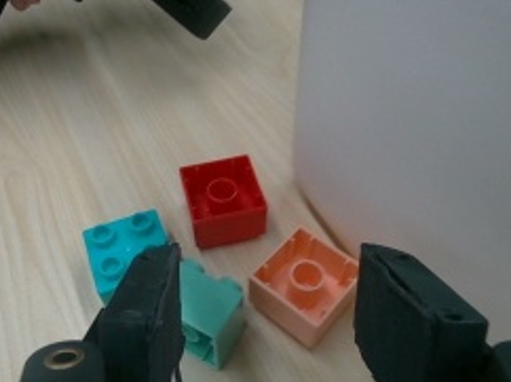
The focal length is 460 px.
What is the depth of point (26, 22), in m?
0.311
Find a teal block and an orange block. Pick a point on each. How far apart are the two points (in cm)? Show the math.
Teal block: at (212, 317), depth ≈ 15.1 cm
Orange block: at (303, 283), depth ≈ 17.6 cm
Offset across the image ≈ 3.5 cm
Depth offset = 17.6 - 15.1 = 2.5 cm
Straight-line distance = √(offset across the image² + depth offset²) = √(3.5² + 2.5²) = 4.3 cm
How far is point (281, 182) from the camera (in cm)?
22.4
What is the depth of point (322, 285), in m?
0.167
